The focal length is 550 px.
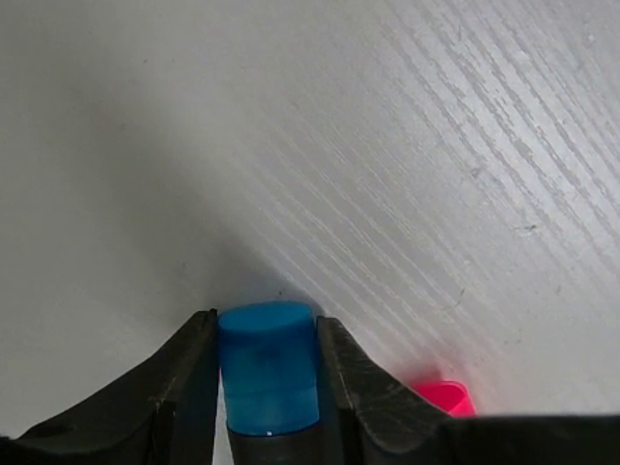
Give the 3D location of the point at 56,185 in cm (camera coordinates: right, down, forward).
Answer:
(-6.2, -1.1, 13.3)

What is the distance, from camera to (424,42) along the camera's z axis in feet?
0.431

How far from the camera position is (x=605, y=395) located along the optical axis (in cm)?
16.4

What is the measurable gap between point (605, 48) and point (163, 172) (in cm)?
11.1

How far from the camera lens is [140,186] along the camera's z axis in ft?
0.443

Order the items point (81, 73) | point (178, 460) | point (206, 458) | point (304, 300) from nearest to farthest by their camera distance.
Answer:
1. point (178, 460)
2. point (206, 458)
3. point (81, 73)
4. point (304, 300)

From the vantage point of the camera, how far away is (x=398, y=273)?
0.147 metres

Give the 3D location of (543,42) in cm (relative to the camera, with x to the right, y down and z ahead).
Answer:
(5.5, -4.5, 13.3)

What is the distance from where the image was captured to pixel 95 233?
0.137m

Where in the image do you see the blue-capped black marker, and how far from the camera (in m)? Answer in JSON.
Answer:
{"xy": [270, 376], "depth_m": 0.137}

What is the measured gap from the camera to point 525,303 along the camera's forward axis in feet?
0.502

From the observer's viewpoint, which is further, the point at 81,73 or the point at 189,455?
the point at 81,73

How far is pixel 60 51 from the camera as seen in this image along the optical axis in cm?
12.5

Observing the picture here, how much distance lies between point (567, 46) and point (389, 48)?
0.141ft

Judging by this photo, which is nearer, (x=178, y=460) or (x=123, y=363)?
(x=178, y=460)

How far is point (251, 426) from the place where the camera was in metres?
0.138

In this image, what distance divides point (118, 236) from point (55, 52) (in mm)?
45

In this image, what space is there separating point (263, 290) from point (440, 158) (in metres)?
0.057
